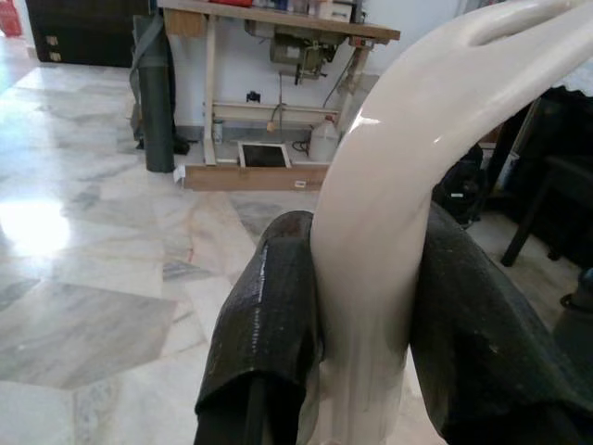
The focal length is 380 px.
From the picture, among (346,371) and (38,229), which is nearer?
(346,371)

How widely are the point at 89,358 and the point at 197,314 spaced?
26.6 centimetres

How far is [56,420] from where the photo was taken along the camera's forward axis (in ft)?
2.433

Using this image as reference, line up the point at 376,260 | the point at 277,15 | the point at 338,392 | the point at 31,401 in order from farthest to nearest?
the point at 277,15 → the point at 31,401 → the point at 338,392 → the point at 376,260

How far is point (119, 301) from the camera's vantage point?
3.262ft

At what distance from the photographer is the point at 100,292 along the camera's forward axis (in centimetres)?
101.2

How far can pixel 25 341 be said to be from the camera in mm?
865

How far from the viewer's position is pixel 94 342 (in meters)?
0.885

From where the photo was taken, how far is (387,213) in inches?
2.29

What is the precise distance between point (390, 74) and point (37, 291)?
3.881 ft

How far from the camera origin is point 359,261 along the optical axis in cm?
6.2

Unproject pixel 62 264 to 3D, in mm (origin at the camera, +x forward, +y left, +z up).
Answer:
(1076, 682, -146)

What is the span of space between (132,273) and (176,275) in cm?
12.6

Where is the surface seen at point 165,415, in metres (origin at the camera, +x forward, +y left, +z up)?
(0.775, 0.275, -0.424)

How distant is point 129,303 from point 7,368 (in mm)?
276

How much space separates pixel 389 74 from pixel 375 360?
2.21 inches

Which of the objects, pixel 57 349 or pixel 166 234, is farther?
pixel 166 234

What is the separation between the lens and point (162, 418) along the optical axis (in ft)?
2.523

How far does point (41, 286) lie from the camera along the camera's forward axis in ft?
3.283

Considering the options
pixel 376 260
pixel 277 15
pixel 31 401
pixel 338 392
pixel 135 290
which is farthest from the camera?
pixel 277 15

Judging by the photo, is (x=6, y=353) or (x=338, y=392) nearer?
(x=338, y=392)

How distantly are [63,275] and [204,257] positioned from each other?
395 mm

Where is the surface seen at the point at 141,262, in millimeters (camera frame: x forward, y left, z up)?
(1131, 474, -147)
